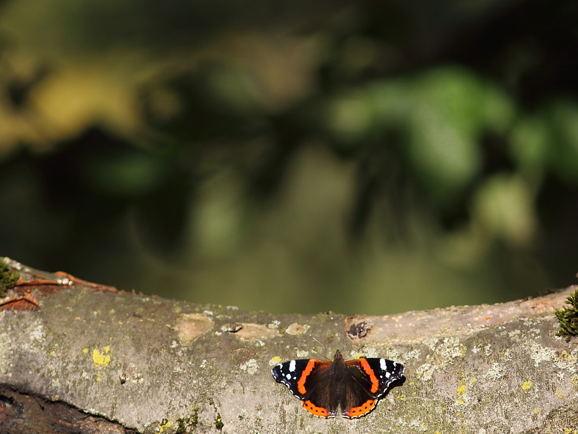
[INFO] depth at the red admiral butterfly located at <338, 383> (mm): 360
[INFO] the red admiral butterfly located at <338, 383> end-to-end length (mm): 56
